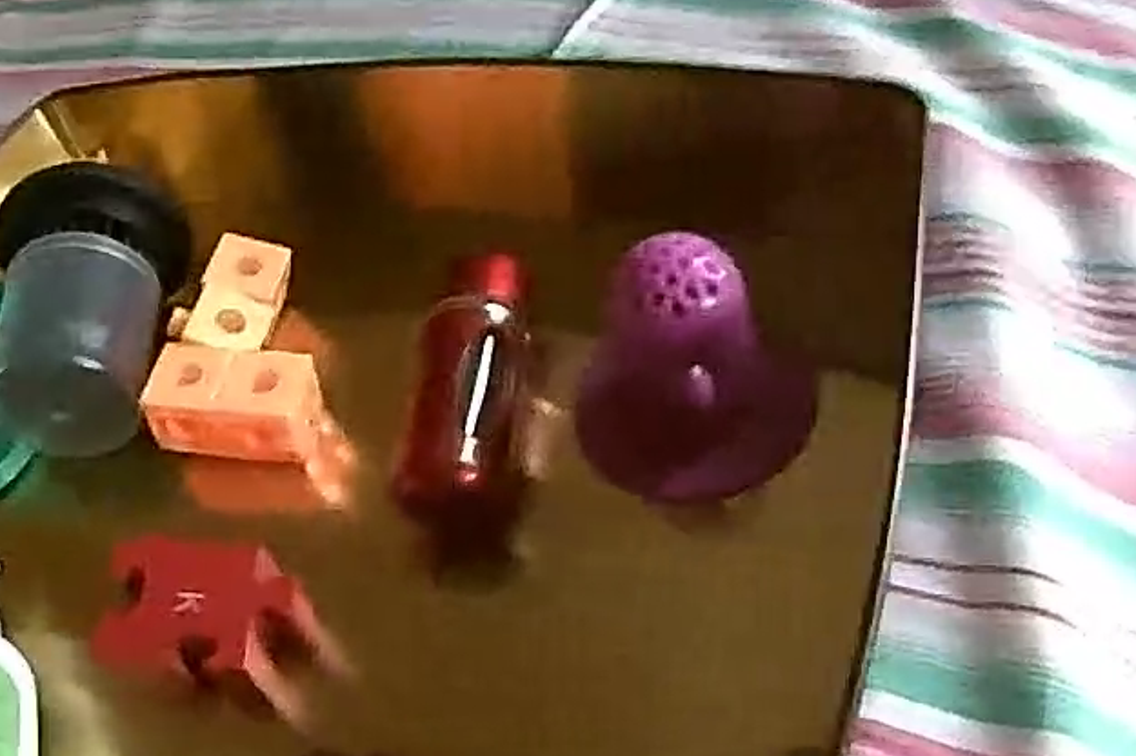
- Turning the image 90 degrees clockwise, in which half would the orange cube block located at column 242, row 407 land, top or bottom?
- top
- Would the purple spool have to move rightward in the image to sit directly above or below the red bottle located at column 464, row 480?
- no
- Would the test x < width / 2 evaluate to true for the orange cube block located at column 242, row 407?
- yes
- If a gripper meant to grasp the rightmost of the purple spool or the red bottle located at column 464, row 480 in the image slipped onto the other one, which did it end up grasping?
- the red bottle
